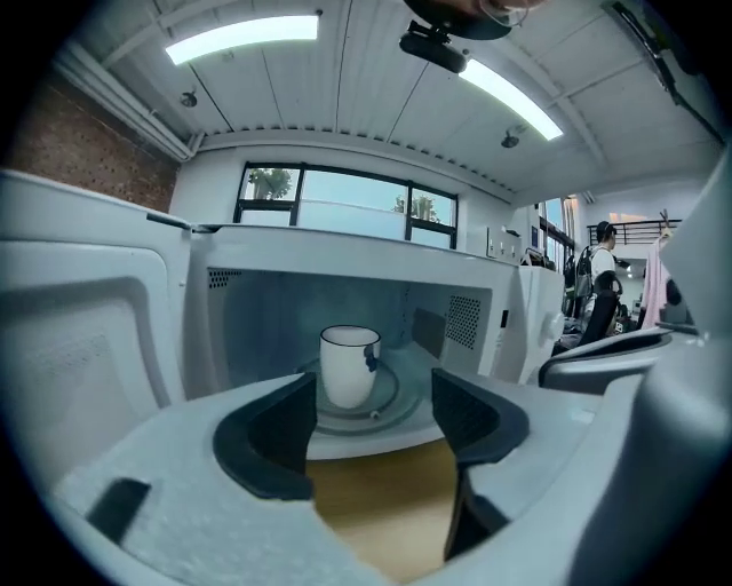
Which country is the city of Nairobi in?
Nairobi is in Kenya.
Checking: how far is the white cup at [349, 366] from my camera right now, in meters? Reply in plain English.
Approximately 0.18 m.
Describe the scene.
A gripper with two dark fingers faces an open white appliance that looks like a microwave, with a cup standing inside it. The room has a white ceiling with bright strip lights, a wide window and some brick wall on the left. A person stands in the background on the right.
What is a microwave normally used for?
It is used for heating or cooking food and drinks.
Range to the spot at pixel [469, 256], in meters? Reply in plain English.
Estimated at 0.16 m.
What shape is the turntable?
Round and flat
